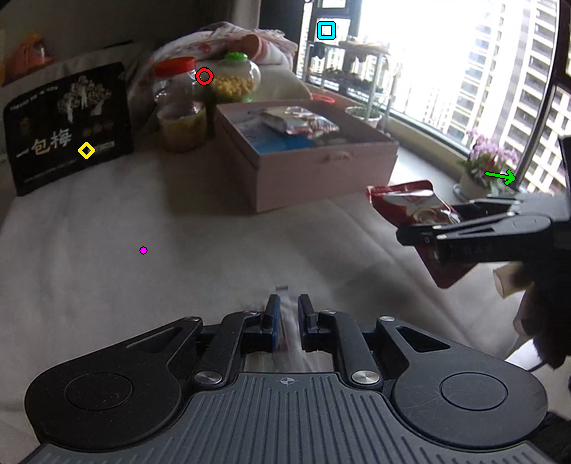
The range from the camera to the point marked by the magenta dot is 23 cm.
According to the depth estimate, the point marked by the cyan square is 238 cm from the camera.
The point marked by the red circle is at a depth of 36 cm.
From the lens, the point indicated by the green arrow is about 142 cm away.
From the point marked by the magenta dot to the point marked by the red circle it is 30 cm.
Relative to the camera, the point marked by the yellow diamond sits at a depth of 32 cm.
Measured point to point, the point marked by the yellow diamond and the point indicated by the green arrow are 230 cm apart.
